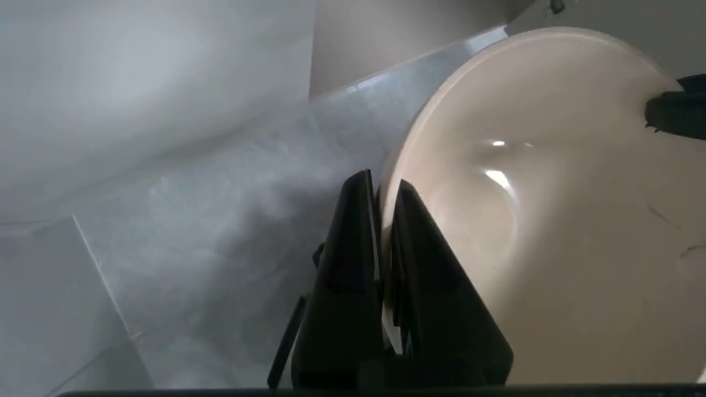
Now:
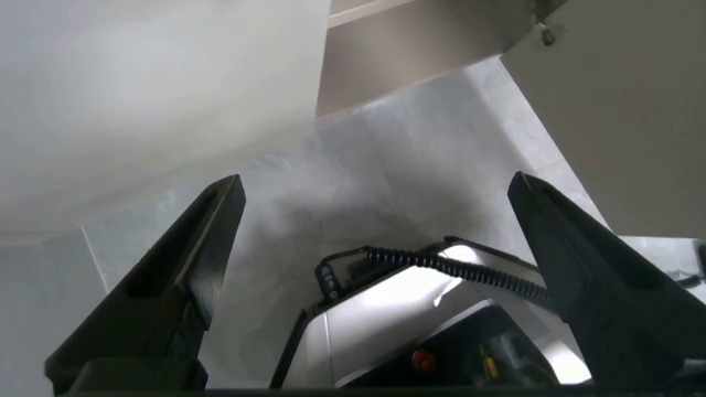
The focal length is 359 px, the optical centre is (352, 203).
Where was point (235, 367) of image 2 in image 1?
[237, 352]
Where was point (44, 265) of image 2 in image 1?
[36, 256]
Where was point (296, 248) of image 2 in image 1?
[294, 232]
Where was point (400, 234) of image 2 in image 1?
hidden
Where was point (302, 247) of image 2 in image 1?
[301, 231]
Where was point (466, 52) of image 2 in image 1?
[467, 24]
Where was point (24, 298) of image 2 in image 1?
[16, 290]
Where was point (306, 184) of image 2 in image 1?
[303, 167]
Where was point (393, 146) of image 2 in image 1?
[392, 124]
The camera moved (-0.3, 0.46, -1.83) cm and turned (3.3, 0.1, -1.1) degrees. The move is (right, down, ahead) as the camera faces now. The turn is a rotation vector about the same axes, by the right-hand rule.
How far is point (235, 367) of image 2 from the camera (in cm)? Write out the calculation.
Same point in image 1: (237, 352)
Lens distortion: small
With the camera's turn undone = (237, 352) rotated by (-3.3, -0.1, 1.1) degrees = (230, 375)
Disparity in y = 375 - 367 = 8 px, too small to triangulate
Depth ≈ 65.4 cm
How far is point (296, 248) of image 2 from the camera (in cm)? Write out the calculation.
Same point in image 1: (294, 232)
Lens distortion: small
With the camera's turn undone = (294, 232) rotated by (-3.3, -0.1, 1.1) degrees = (292, 252)
Disparity in x = 292 - 296 = -4 px, too small to triangulate
Depth ≈ 66.9 cm
